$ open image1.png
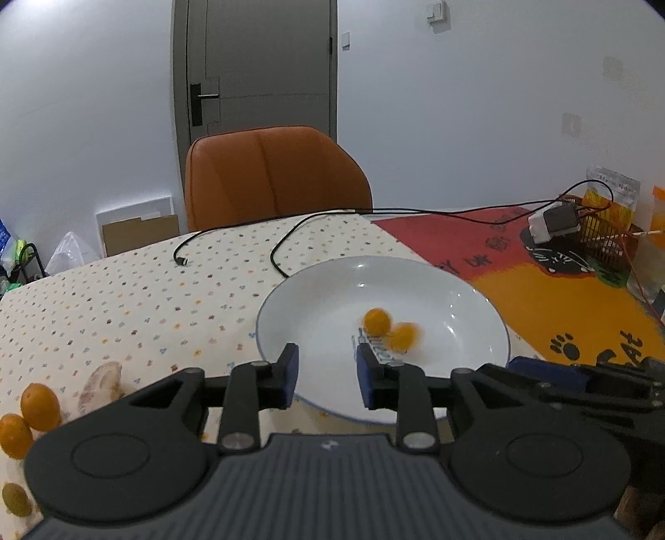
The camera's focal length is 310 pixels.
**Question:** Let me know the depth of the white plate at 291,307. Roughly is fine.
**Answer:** About 0.27 m.

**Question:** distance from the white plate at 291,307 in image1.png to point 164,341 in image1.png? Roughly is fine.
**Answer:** About 0.13 m.

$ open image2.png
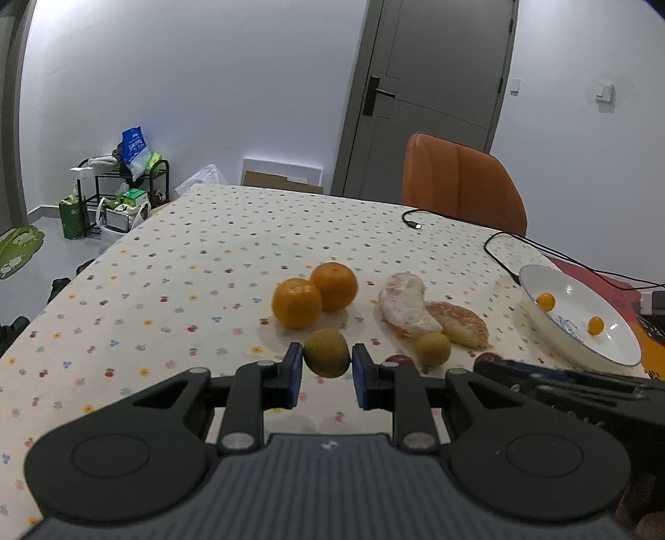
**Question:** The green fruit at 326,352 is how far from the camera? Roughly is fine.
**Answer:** About 0.14 m.

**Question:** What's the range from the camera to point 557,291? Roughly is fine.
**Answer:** About 0.36 m.

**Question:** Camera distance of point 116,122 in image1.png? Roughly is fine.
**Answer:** About 1.13 m.

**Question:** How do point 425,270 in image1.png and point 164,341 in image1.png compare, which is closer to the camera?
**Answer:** Point 164,341 in image1.png.

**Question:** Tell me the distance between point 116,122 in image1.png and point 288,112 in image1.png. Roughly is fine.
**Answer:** About 0.92 m.

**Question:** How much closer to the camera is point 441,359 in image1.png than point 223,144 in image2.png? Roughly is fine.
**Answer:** 1.31 m.

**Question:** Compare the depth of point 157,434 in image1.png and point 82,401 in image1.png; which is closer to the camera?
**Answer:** Point 157,434 in image1.png.

